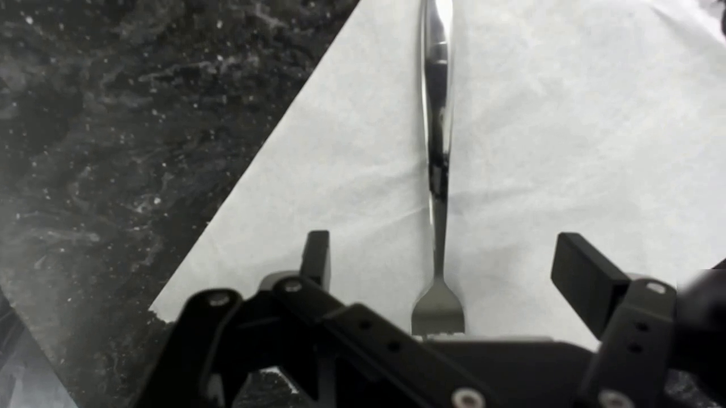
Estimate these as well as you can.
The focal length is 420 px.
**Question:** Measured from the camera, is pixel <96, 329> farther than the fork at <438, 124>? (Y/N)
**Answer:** Y

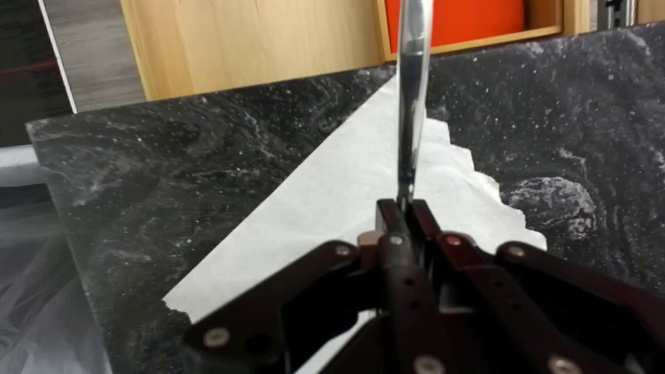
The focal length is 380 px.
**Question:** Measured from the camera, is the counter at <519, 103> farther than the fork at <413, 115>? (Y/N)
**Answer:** Y

